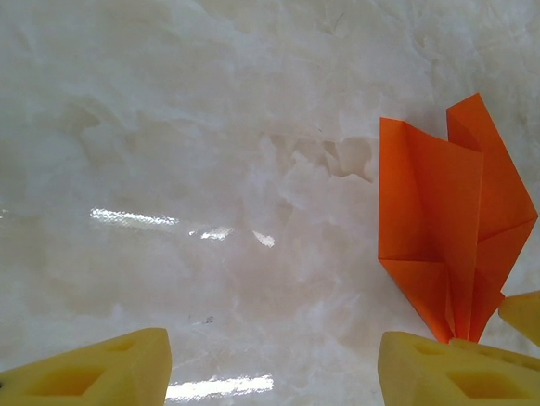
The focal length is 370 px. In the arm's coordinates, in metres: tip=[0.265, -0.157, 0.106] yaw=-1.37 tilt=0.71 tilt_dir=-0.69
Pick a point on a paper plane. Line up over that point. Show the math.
Paper plane: pixel (445, 220)
Spot straight below the gripper: (163, 280)
Gap right in the picture ≈ 0.186 m
Gap up in the picture ≈ 0.025 m
Picture right, in the arm's axes = (cos(yaw), sin(yaw)) = (cos(-1.37), sin(-1.37)) = (0.199, -0.980)
Picture up, in the arm's axes = (-sin(yaw), cos(yaw)) = (0.980, 0.199)
Move = gap right × picture right + gap up × picture up = 0.186 × (0.199, -0.980) + 0.025 × (0.980, 0.199) = (0.062, -0.177) m
Target = tip + move = (0.265, -0.157) + (0.062, -0.177) = (0.327, -0.334) m
Length of the move = √(0.062² + (-0.177)²) = 0.188 m
Lined up to begin with (within 0.02 m)? 0.188 ≥ 0.02, so no
